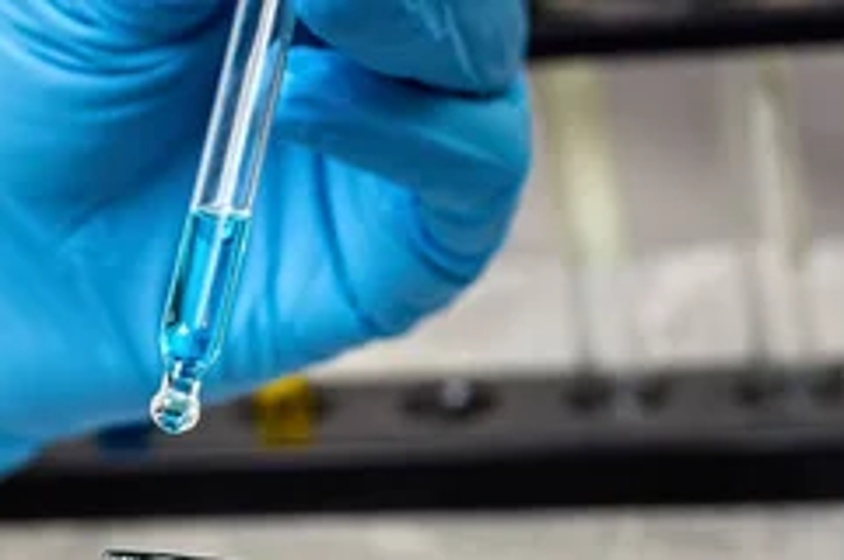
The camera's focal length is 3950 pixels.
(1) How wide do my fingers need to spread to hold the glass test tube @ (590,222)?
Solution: 1.8 centimeters
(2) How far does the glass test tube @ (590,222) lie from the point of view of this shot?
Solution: 110.9 centimeters
